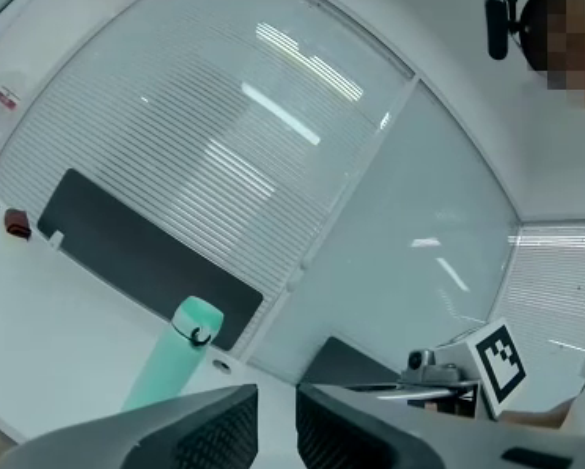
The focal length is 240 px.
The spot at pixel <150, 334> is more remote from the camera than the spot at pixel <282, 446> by 5.8 inches.
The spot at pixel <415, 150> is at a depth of 43.9 inches.
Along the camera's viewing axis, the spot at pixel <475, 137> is 50.9 inches out.
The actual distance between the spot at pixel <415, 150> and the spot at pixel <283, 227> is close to 31.4 inches.
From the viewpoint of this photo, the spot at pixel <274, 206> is 34.2 inches away.
